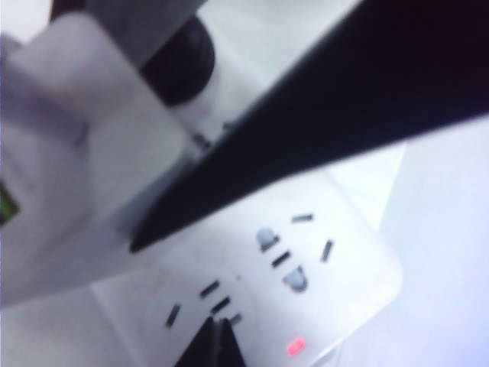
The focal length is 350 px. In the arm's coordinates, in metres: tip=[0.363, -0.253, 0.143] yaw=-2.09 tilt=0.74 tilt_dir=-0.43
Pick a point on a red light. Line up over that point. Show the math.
Red light: pixel (296, 346)
Spot straight below the gripper: (237, 304)
Gap right in the image: about 0.024 m
Gap up in the image: about -0.015 m
Image right, in the arm's axes = (cos(yaw), sin(yaw)) = (cos(-2.09), sin(-2.09)) = (-0.496, -0.868)
Image up, in the arm's axes = (-sin(yaw), cos(yaw)) = (0.868, -0.496)
Move = gap right * image right + gap up * image up = 0.024 * (-0.496, -0.868) + (-0.015) * (0.868, -0.496) = (-0.025, -0.013) m
Target = tip + move = (0.363, -0.253) + (-0.025, -0.013) = (0.338, -0.266) m
Distance to move = sqrt((-0.025)^2 + (-0.013)^2) = 0.028 m
Lined up already (within 0.02 m)? 0.028 >= 0.02, so no
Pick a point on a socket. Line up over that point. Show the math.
Socket: pixel (321, 261)
Spot straight below the gripper: (237, 304)
Gap right in the image: about 0.036 m
Gap up in the image: about 0.018 m
Image right, in the arm's axes = (cos(yaw), sin(yaw)) = (cos(-2.09), sin(-2.09)) = (-0.496, -0.868)
Image up, in the arm's axes = (-sin(yaw), cos(yaw)) = (0.868, -0.496)
Move = gap right * image right + gap up * image up = 0.036 * (-0.496, -0.868) + 0.018 * (0.868, -0.496) = (-0.002, -0.040) m
Target = tip + move = (0.363, -0.253) + (-0.002, -0.040) = (0.361, -0.293) m
Distance to move = sqrt((-0.002)^2 + (-0.040)^2) = 0.040 m
Lined up already (within 0.02 m)? 0.040 >= 0.02, so no
